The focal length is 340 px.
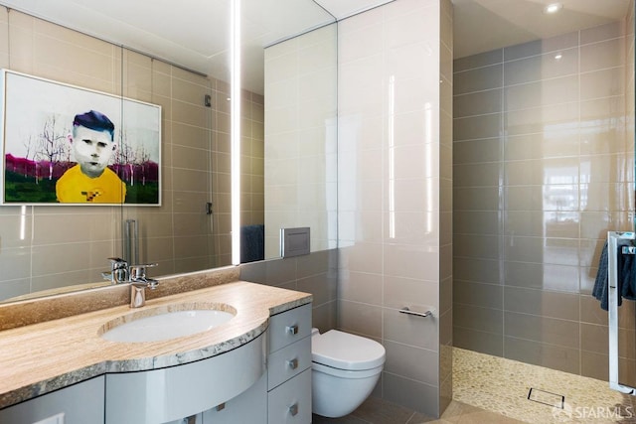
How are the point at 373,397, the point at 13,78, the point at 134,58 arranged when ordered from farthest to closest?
the point at 373,397, the point at 134,58, the point at 13,78

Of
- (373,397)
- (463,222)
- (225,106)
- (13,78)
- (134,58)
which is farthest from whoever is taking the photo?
(463,222)

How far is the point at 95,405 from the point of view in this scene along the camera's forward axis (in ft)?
2.73

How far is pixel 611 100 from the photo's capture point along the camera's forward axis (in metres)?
2.31

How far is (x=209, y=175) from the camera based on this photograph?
1677 millimetres

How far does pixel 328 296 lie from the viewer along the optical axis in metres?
2.29

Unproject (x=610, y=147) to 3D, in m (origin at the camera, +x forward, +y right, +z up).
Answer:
(2.31, 1.98, 0.44)

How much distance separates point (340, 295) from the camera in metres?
2.36

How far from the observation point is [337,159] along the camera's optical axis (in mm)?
2373

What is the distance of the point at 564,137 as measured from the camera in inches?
96.8

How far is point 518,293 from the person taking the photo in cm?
264

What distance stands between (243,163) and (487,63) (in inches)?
85.4

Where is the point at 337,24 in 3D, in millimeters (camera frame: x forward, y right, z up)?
(2363, 134, 1295)

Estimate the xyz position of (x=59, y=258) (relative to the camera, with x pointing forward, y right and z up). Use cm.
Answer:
(119, -90, -16)

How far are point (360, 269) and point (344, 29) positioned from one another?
1629 millimetres

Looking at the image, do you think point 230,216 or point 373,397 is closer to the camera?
point 230,216

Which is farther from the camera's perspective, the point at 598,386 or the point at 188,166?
the point at 598,386

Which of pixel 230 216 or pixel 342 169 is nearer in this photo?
pixel 230 216

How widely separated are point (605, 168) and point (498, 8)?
1.29 m

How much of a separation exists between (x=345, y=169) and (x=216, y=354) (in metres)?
1.61

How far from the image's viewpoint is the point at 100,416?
2.77 feet

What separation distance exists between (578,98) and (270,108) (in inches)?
85.3

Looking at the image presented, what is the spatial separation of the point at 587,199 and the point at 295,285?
2.09 m
